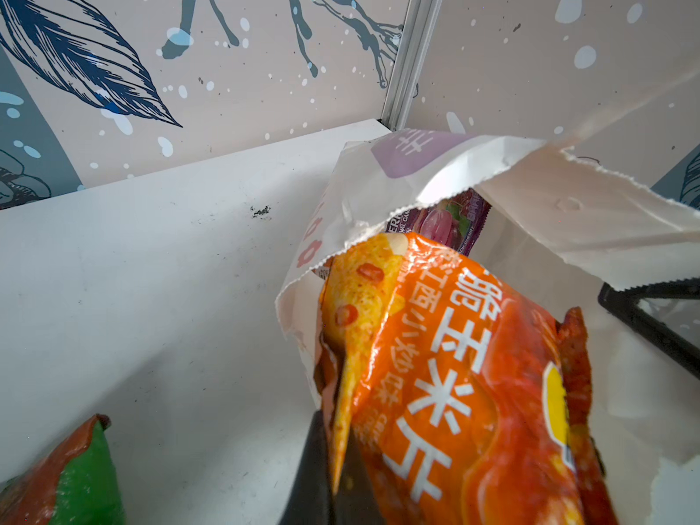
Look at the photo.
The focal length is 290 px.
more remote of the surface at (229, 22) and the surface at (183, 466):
The surface at (229, 22)
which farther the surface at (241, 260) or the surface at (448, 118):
The surface at (448, 118)
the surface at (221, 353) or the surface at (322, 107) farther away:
The surface at (322, 107)
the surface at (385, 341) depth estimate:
9.4cm
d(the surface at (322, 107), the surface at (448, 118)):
24.1cm
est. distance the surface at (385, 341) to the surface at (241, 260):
28.3cm
